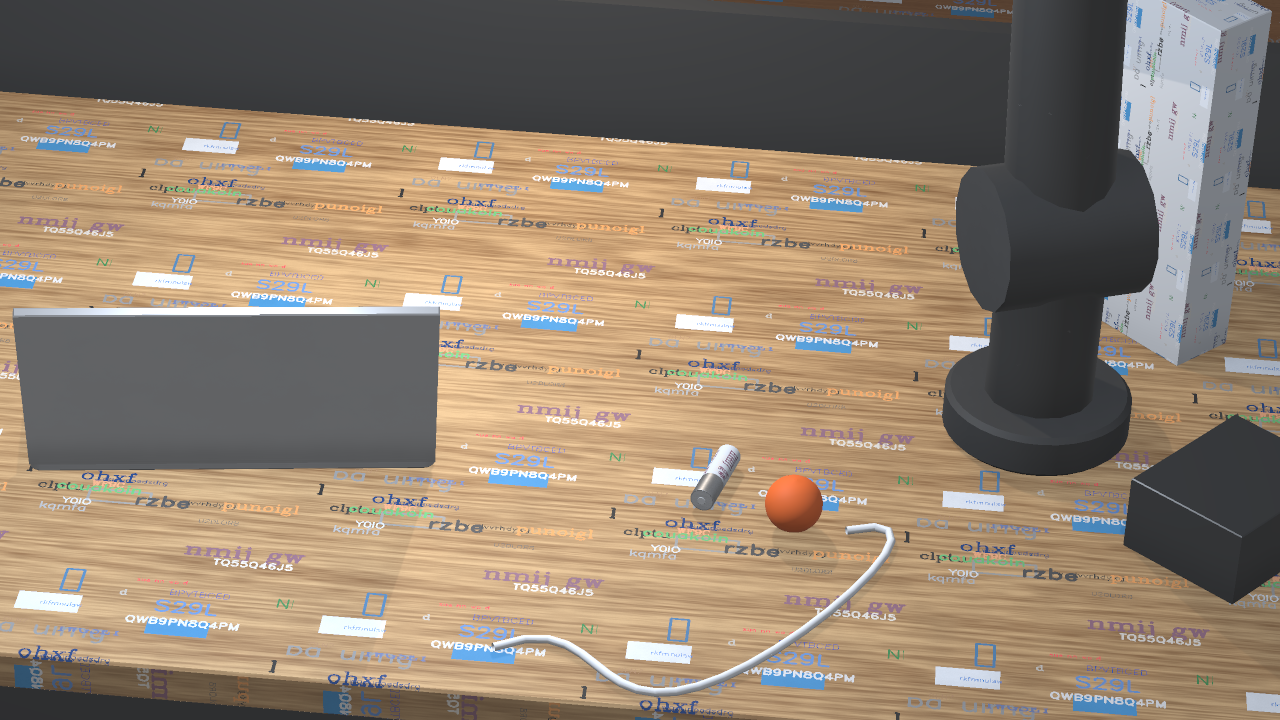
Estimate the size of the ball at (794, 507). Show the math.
True span ≈ 4.2 cm
Opposite edges: (794, 475), (794, 532)
Span in pixels = 532 − 475 = 57 px
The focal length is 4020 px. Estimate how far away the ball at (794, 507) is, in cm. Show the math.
Distance from the camera = focal length × true span / span in pixels = 4020 × 4.2 / 57 = 296.2 cm
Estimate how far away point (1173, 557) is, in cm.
294.2
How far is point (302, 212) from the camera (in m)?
3.33
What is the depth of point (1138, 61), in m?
3.10
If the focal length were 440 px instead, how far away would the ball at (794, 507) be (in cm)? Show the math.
Distance from the camera = focal length × true span / span in pixels = 440 × 4.2 / 57 = 32.4 cm
